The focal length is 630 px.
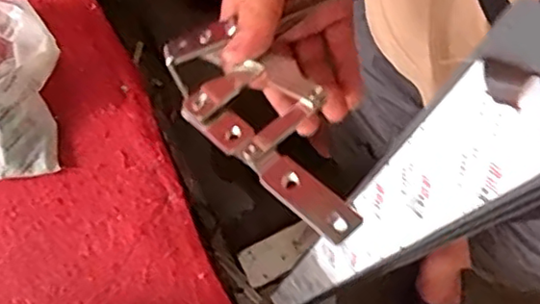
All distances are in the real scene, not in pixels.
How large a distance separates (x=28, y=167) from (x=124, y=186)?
8.7 centimetres

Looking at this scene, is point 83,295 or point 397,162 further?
point 83,295

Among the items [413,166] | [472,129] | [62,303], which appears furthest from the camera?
[62,303]

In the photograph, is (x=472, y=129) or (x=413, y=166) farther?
(x=413, y=166)

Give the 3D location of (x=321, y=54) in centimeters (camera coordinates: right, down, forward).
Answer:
(3.4, -6.5, 41.4)

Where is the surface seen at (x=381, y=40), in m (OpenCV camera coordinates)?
(0.102, -0.102, 0.569)

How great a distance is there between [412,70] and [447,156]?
0.996 ft

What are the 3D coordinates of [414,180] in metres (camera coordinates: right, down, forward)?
(0.071, 0.014, 0.306)

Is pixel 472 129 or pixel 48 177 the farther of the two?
pixel 48 177

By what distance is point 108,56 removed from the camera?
2.032ft

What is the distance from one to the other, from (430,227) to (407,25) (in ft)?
0.818

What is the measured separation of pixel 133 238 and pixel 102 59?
18.1 cm

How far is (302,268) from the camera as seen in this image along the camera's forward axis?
77.6 cm

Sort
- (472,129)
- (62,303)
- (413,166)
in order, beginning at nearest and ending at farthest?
(472,129) → (413,166) → (62,303)

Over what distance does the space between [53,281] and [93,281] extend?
36mm

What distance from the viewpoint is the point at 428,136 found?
26.2 centimetres

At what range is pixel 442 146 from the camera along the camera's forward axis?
0.259m

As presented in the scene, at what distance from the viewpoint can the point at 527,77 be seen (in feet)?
0.593

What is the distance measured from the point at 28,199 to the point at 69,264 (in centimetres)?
7.2

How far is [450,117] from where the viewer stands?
0.784ft

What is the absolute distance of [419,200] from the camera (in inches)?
12.43

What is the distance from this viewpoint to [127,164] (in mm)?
589

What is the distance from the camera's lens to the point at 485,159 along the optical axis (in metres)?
0.238
